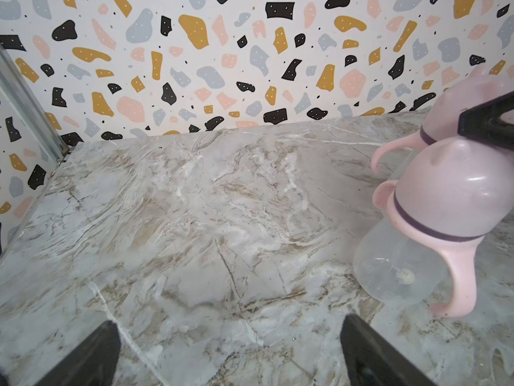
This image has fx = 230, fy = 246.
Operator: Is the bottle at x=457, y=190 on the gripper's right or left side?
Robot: right
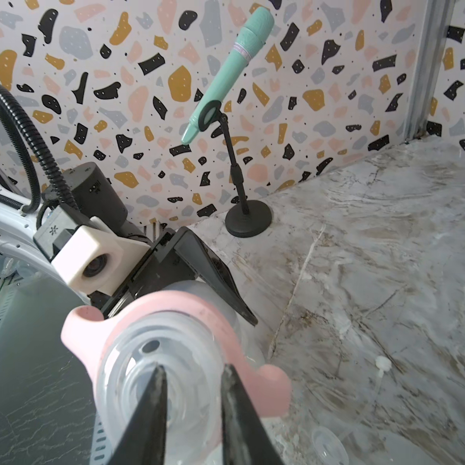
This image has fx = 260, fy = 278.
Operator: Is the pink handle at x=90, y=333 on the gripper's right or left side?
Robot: left
